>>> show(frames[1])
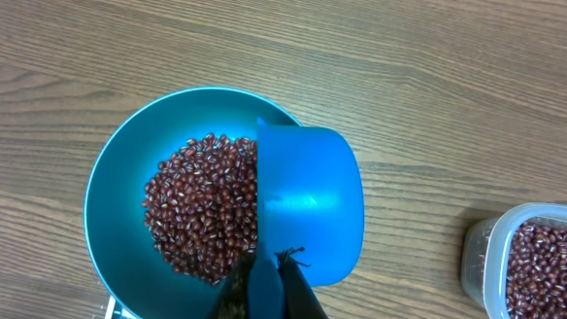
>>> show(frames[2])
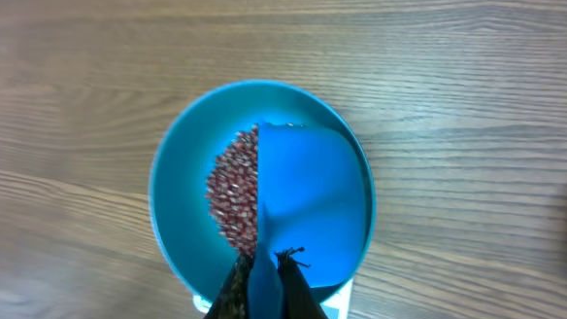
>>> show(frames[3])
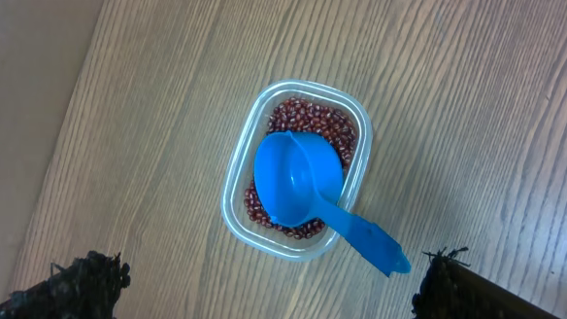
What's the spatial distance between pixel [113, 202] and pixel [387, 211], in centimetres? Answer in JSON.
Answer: {"answer_cm": 34.0}
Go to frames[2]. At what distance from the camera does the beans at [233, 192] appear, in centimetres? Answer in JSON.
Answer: {"answer_cm": 27.4}
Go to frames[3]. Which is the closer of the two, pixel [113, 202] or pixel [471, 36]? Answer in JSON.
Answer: {"answer": "pixel [471, 36]"}
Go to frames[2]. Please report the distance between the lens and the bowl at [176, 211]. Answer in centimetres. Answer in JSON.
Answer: {"answer_cm": 26.0}
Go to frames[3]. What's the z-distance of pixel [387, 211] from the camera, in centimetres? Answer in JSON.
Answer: {"answer_cm": 33.9}
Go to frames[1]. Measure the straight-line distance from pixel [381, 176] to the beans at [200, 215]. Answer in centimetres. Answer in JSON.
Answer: {"answer_cm": 18.6}
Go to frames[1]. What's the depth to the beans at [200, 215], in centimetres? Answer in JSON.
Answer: {"answer_cm": 24.8}
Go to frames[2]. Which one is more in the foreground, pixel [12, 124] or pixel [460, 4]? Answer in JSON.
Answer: {"answer": "pixel [460, 4]"}
